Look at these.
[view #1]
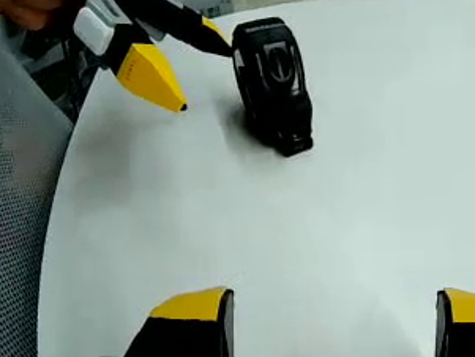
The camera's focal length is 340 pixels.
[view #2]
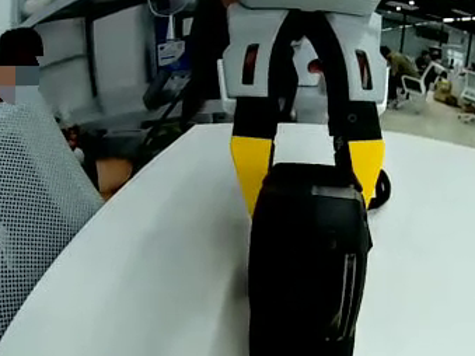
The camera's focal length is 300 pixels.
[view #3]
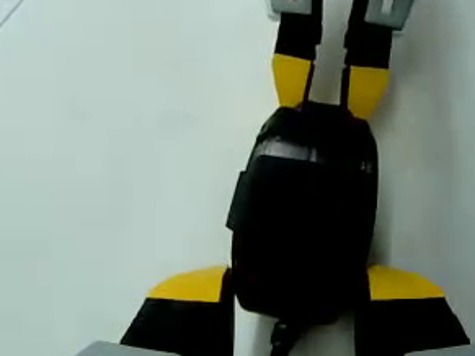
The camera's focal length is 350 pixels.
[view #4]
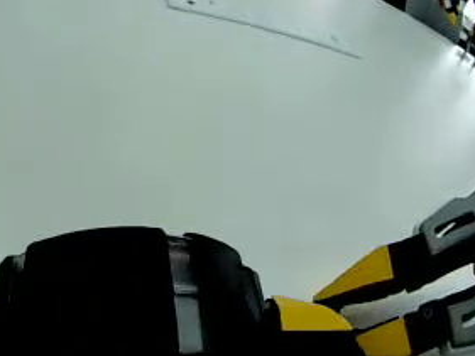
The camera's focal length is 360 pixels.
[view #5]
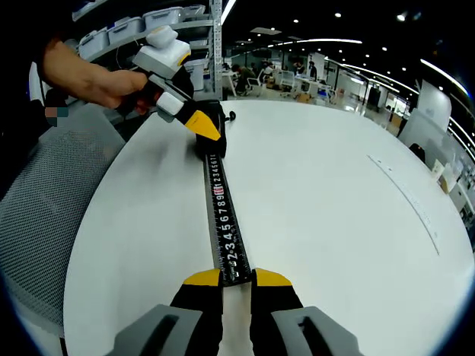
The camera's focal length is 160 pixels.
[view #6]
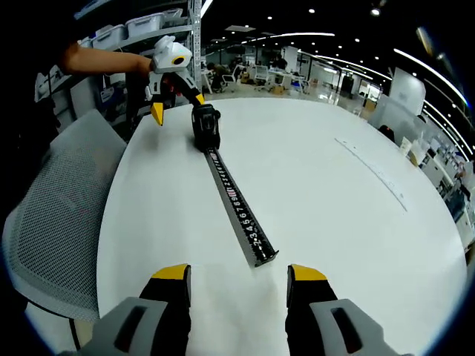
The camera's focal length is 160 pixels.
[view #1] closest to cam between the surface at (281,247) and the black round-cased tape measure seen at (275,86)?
surface at (281,247)
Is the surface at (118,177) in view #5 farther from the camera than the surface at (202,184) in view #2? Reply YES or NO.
NO
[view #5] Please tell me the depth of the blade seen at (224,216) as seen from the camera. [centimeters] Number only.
14.7
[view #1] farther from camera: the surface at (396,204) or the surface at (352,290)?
surface at (396,204)
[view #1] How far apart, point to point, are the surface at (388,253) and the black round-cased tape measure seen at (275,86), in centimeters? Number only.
14.0
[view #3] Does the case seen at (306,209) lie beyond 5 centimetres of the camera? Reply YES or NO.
YES
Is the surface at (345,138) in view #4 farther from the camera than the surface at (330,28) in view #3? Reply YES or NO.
YES
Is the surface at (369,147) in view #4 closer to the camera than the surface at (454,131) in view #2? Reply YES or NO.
YES
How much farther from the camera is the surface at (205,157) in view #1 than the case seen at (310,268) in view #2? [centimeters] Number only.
16.5
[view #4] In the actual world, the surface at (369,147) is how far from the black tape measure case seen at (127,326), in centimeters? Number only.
32.0
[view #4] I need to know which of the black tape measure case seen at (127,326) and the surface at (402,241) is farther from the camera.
surface at (402,241)
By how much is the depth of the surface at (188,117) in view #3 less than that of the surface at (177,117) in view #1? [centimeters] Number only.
9.6
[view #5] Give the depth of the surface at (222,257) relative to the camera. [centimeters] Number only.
11.3
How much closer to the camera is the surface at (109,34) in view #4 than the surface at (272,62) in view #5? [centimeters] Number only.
399.5
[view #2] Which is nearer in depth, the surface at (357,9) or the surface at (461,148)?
surface at (357,9)
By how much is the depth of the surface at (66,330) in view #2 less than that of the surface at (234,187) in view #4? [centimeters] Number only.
8.1
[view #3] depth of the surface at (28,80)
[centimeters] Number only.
26.2
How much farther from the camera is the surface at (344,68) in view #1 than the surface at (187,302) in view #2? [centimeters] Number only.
16.5
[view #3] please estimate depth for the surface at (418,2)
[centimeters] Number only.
24.7
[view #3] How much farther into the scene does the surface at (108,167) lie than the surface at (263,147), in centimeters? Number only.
11.0
